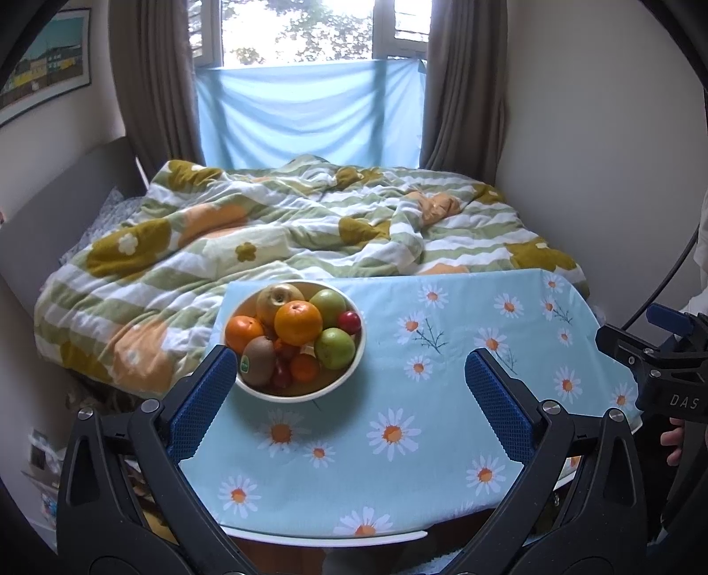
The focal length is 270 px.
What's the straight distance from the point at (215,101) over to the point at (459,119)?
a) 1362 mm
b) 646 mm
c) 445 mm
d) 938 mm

a) 1362 mm

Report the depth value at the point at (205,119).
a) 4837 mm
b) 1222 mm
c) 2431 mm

b) 1222 mm

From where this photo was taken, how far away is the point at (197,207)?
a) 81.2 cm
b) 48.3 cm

a) 81.2 cm

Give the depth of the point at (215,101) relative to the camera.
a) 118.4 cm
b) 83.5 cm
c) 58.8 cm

a) 118.4 cm

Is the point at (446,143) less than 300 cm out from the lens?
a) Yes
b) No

a) Yes

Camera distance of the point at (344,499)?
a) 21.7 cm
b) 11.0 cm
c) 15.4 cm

a) 21.7 cm

